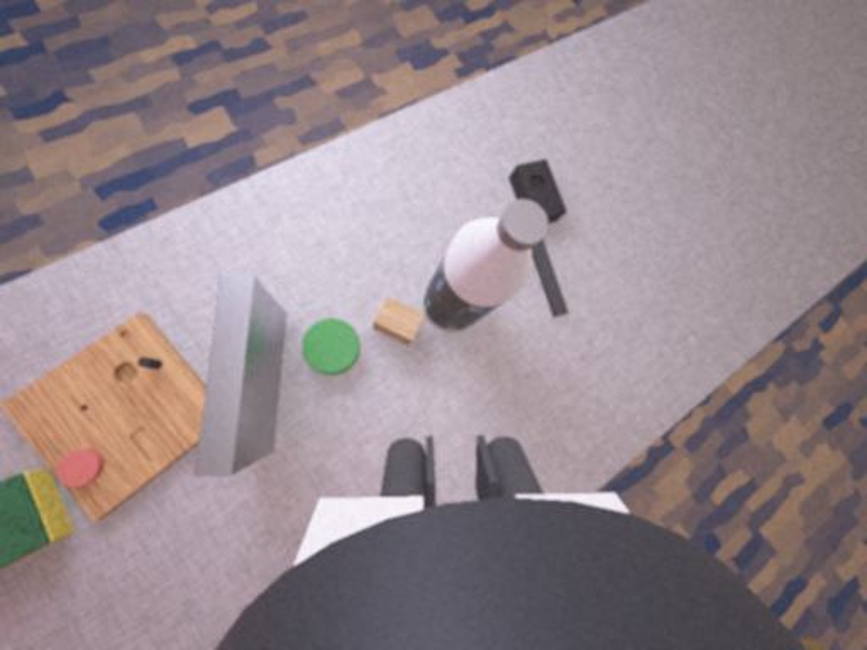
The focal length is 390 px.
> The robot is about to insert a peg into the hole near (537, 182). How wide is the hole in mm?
21
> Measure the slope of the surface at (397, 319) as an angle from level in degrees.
0
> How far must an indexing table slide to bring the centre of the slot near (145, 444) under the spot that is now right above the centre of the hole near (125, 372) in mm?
71
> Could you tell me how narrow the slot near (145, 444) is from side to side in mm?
15
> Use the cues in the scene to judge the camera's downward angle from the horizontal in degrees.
75
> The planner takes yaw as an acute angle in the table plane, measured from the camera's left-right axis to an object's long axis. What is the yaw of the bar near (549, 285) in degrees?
73
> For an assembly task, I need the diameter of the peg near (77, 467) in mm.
31
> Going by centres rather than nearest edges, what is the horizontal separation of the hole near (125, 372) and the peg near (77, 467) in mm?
87
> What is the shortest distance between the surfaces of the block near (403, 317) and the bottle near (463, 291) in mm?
7
